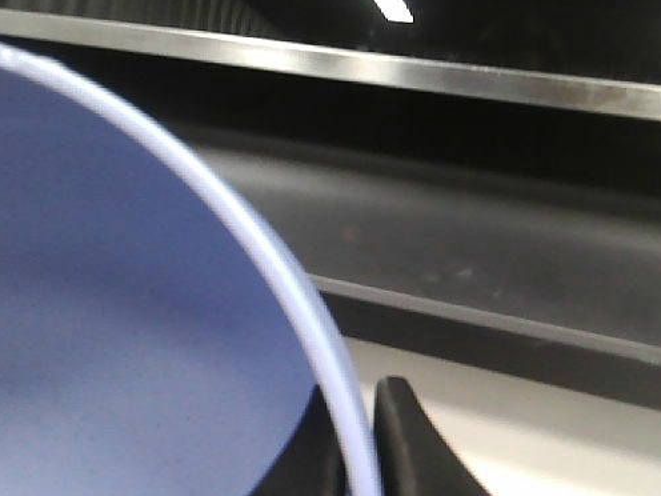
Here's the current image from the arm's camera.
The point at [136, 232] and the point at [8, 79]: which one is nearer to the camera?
point at [8, 79]

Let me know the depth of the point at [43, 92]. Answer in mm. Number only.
113

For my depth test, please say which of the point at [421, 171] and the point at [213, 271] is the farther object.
point at [421, 171]

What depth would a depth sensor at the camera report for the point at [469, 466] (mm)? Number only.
358

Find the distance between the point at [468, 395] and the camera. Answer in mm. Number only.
364

